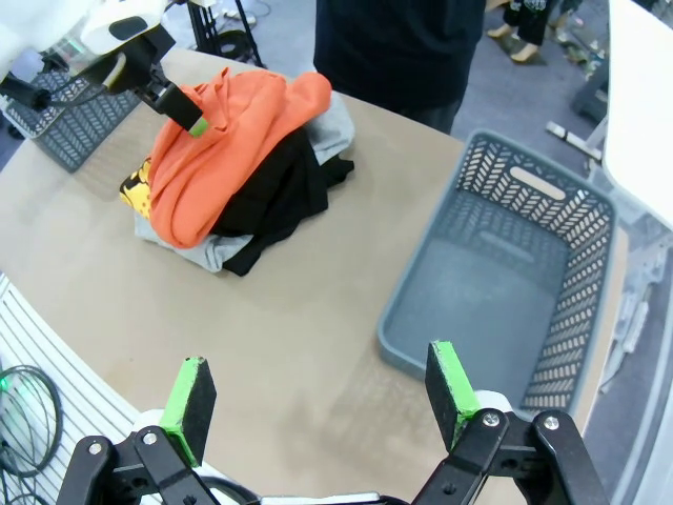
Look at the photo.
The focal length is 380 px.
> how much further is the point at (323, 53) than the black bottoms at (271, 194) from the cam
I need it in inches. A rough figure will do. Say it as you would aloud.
ten inches
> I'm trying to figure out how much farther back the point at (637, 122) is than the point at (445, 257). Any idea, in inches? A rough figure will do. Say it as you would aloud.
five inches
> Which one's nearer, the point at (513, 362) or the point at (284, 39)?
the point at (513, 362)
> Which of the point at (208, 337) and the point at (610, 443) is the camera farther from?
the point at (610, 443)
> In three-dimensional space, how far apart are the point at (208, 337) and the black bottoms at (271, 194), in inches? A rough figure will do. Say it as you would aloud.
eight inches
